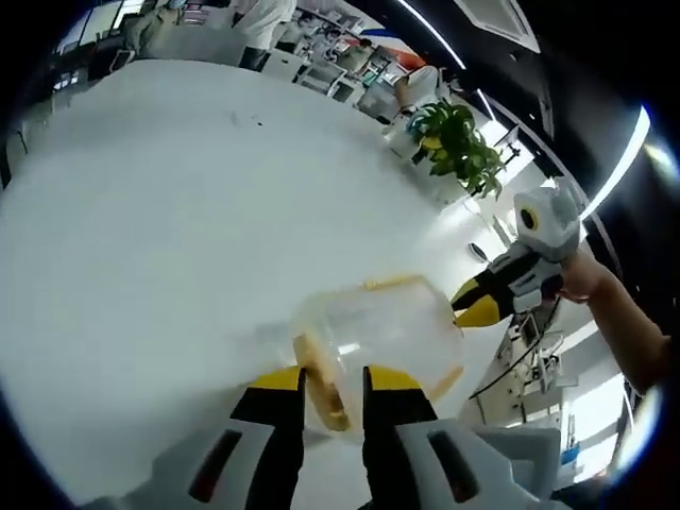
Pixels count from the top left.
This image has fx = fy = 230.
In camera coordinates, the round white table at (159, 213) has a depth of 17.4 cm.
Taking depth into account, pixel (311, 378) and the round white table at (159, 213) are 21.3 cm apart.
Pixel (461, 274) is at a depth of 49.0 cm.
Pixel (243, 175) has a depth from the camera of 27.0 cm.
Measured from the camera, the farther of pixel (311, 378) and pixel (234, 247) is pixel (234, 247).
Looking through the camera, pixel (175, 210) is about 18.7 cm away.
Pixel (346, 105) appears at a camera distance of 93.0 cm.
Measured from the camera, pixel (441, 124) is 56.4 cm away.
